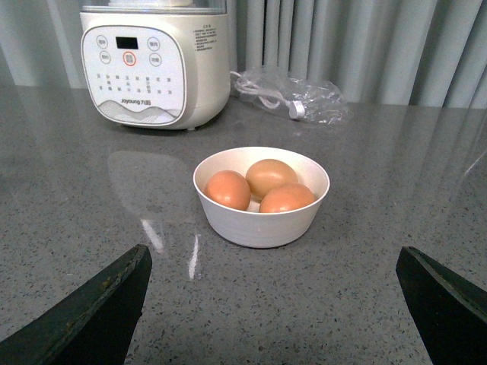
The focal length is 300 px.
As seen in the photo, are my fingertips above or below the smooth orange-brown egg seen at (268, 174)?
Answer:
below
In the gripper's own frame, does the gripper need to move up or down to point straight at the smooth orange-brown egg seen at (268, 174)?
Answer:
down
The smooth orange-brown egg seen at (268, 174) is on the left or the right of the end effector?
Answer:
right
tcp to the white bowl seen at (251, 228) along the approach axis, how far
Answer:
105 mm
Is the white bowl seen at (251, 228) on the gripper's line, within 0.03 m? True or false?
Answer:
false
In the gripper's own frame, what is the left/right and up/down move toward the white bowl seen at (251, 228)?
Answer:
3 mm left; 71 mm down
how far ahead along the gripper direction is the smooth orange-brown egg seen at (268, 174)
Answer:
173 mm
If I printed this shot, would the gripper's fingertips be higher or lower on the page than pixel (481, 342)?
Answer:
higher
